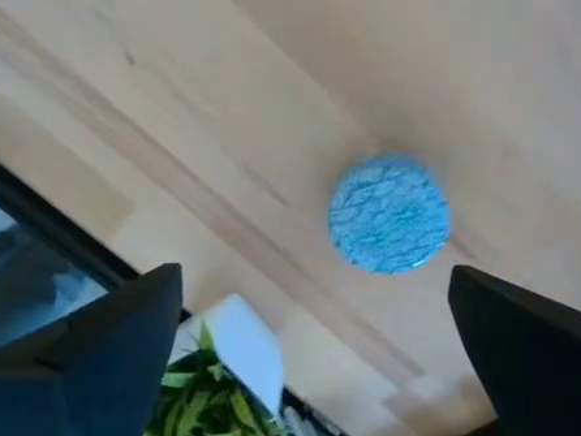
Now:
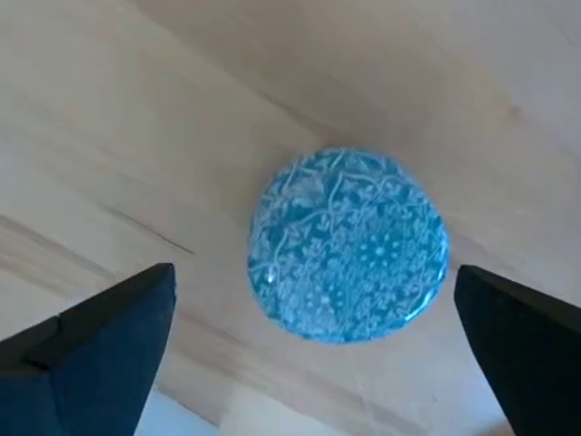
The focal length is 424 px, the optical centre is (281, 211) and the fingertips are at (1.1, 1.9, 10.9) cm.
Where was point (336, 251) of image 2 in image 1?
[382, 209]
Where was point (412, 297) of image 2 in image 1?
[423, 248]
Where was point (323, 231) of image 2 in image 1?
[376, 196]
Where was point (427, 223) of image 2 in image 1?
[437, 203]
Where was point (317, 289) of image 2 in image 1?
[368, 231]
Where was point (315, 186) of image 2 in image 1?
[377, 171]
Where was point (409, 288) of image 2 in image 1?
[423, 241]
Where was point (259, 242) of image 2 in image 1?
[337, 198]
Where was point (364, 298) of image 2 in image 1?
[394, 243]
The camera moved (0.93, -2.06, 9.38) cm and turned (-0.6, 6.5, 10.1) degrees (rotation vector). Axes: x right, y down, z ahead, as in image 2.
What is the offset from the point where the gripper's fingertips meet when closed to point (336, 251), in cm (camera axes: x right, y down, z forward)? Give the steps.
In image 1: (382, 209)
Lens distortion: small
Corrected for the turn = (382, 209) rotated by (0.6, -6.5, -10.1) degrees = (330, 192)
Shift in y = 192 - 251 = -59 px
Pixels from centre = 192 - 211 = -19 px
Depth = (focal length * move down - pixels from centre * move ahead) / shift = (424 * (-2.06) - (-19) * 9.38) / (-59) = (-873.44 - (-178.22)) / (-59) = -695.22 / (-59) = 11.8 cm
Right of the camera = (x - centre x) * depth / focal length = (336 - 281) * 11.8 / 424 = 1.5 cm
Down from the camera = (y - centre y) * depth / focal length = (251 - 211) * 11.8 / 424 = 1.1 cm
Offset = (right, down, depth) - fingertips = (1.5, 1.1, 11.8) - (1.1, 1.9, 10.9) = (0.4, -0.8, 0.9) cm
Is that point where the fingertips would close? maybe
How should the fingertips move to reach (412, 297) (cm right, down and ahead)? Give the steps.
In image 1: (423, 248)
Lens distortion: small
Corrected for the turn = (423, 248) rotated by (0.6, -6.5, -10.1) degrees = (375, 222)
Shift in y = 222 - 297 = -75 px
Pixels from centre = 222 - 211 = 11 px
Depth = (focal length * move down - pixels from centre * move ahead) / shift = (424 * (-2.06) - 11 * 9.38) / (-75) = (-873.44 - 103.18) / (-75) = -976.62 / (-75) = 13.0 cm
Right of the camera = (x - centre x) * depth / focal length = (412 - 281) * 13.0 / 424 = 4.0 cm
Down from the camera = (y - centre y) * depth / focal length = (297 - 211) * 13.0 / 424 = 2.6 cm
Offset = (right, down, depth) - fingertips = (4.0, 2.6, 13.0) - (1.1, 1.9, 10.9) = (2.9, 0.7, 2.1) cm
Is that point where the fingertips would close? no
